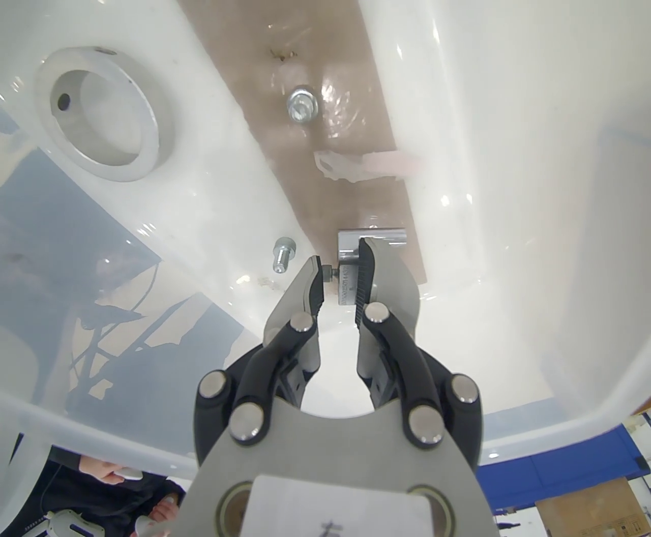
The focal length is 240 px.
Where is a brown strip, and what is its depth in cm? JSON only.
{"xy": [339, 203], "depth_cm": 13.1}
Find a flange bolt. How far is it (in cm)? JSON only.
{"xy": [301, 106], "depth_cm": 9.7}
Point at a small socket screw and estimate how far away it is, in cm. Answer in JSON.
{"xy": [280, 252], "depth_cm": 13.7}
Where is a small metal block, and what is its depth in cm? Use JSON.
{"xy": [347, 272], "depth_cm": 12.9}
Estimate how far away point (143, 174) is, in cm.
9.9
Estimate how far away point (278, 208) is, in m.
0.130
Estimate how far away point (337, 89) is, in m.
0.097
